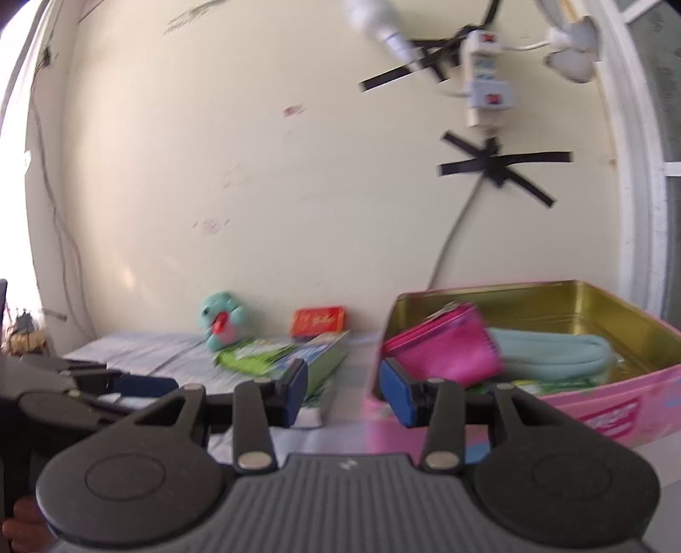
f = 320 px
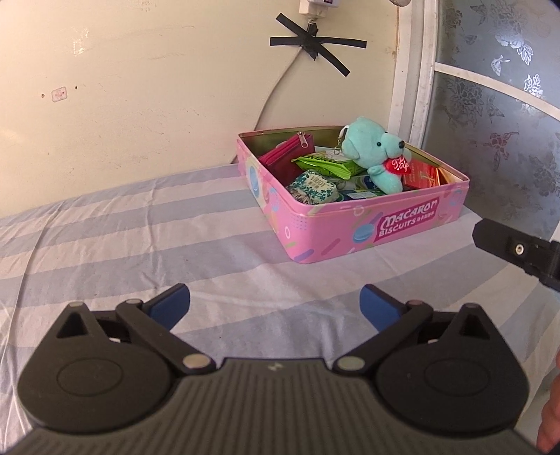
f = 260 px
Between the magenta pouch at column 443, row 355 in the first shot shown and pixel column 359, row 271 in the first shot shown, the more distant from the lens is pixel column 359, row 271 in the first shot shown.
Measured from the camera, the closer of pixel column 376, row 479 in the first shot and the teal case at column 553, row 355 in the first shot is pixel column 376, row 479 in the first shot.
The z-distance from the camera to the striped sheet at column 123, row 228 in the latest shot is 32.0cm.
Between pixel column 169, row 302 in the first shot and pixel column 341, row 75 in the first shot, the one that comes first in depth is pixel column 341, row 75 in the first shot.
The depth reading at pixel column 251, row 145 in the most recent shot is 47.5cm.
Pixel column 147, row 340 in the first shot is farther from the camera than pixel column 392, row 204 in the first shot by 12.3cm.
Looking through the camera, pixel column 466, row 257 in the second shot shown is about 27.3cm away.
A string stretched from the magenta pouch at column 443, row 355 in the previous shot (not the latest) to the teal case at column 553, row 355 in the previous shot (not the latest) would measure 11.8cm.
